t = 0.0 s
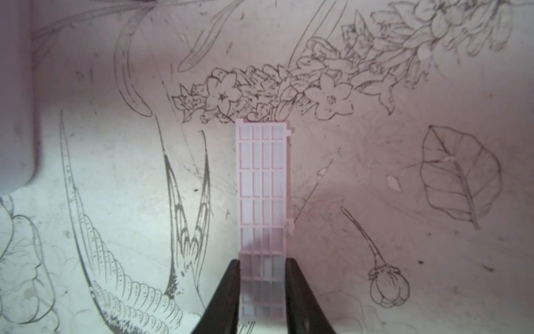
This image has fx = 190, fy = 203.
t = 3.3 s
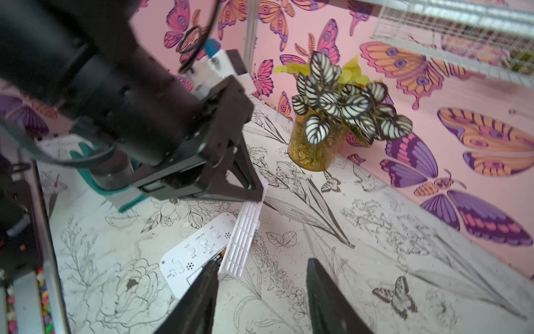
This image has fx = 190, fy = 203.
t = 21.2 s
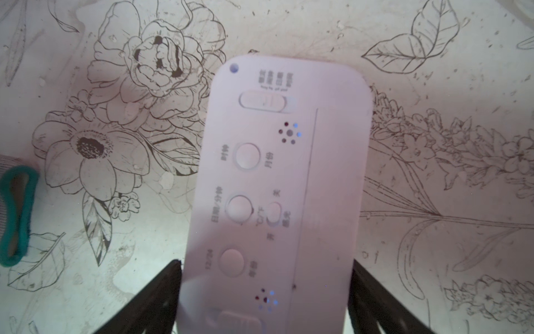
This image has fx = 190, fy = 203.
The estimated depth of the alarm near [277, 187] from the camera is 3.3 inches.
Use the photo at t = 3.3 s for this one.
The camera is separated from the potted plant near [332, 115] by 13.2 inches.
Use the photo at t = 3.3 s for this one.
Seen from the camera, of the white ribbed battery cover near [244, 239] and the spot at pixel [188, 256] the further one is the spot at pixel [188, 256].
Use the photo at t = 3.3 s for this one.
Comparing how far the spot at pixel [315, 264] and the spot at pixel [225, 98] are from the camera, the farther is the spot at pixel [225, 98].
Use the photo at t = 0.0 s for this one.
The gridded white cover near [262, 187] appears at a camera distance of 3.7 inches.
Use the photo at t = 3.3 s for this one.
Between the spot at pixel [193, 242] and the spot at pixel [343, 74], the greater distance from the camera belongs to the spot at pixel [343, 74].
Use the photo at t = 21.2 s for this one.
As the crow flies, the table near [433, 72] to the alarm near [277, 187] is 5.3 inches.
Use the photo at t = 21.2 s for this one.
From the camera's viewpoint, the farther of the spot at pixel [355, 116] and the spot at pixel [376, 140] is the spot at pixel [376, 140].
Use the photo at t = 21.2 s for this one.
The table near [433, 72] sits 5.0 inches from the camera.
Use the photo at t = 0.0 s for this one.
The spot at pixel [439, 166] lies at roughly 3.4 inches from the camera.
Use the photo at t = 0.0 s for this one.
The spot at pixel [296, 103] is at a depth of 3.5 inches.
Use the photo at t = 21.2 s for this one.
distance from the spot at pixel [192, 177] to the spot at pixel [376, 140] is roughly 5.2 inches
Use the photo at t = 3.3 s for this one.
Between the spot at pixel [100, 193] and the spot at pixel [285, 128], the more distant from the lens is the spot at pixel [285, 128].
